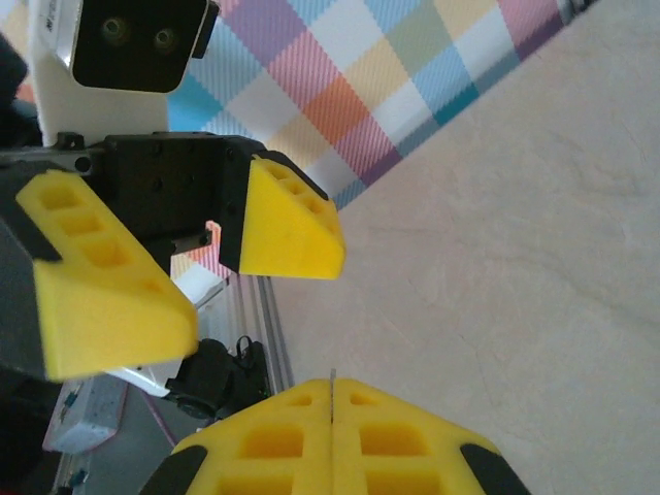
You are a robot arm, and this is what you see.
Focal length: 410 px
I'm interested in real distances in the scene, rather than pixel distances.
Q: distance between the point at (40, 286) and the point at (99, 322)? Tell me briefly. I'd say 1.6cm.
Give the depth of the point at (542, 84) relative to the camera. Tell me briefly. 59.0cm from the camera.
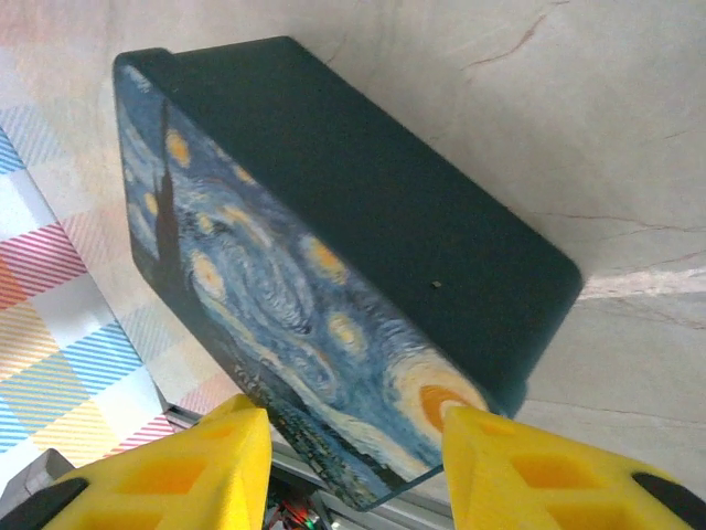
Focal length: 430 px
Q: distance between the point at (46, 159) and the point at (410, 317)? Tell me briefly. I'd say 56.4cm.
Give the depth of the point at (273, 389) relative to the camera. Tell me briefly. 19.0cm from the camera.
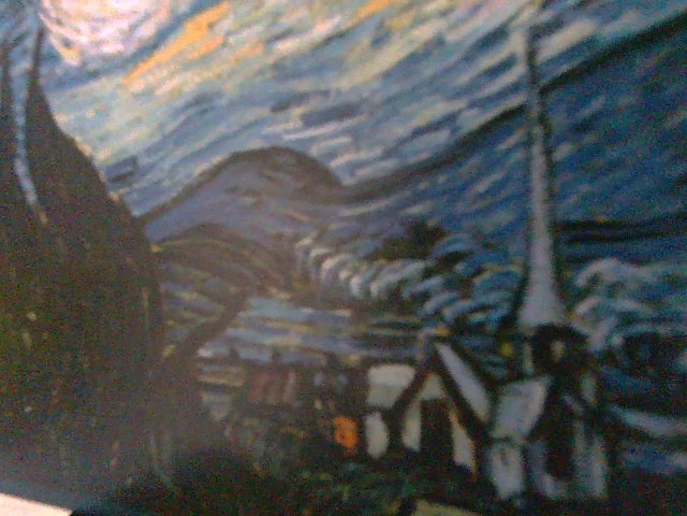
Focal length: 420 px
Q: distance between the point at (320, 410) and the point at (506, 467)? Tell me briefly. I'd say 1.8cm.
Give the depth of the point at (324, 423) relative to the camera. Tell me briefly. 4.3cm from the camera.
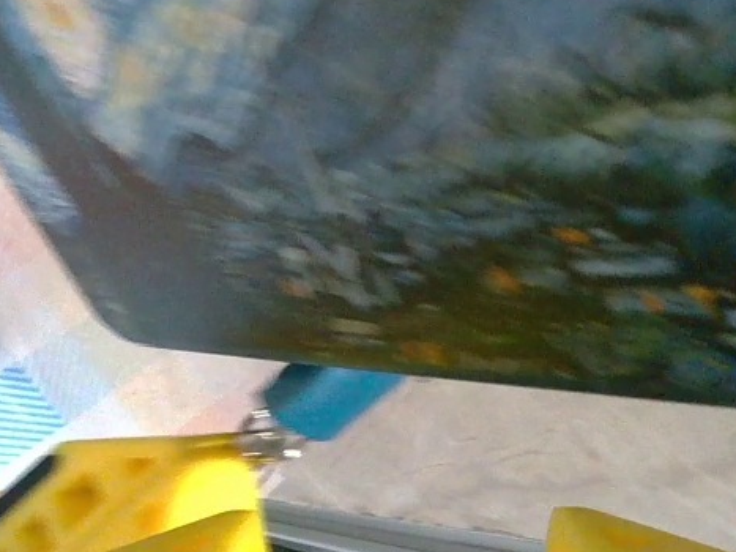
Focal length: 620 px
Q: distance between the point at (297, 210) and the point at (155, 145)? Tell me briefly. I'd say 2.8cm.
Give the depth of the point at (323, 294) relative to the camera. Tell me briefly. 8.6cm from the camera.
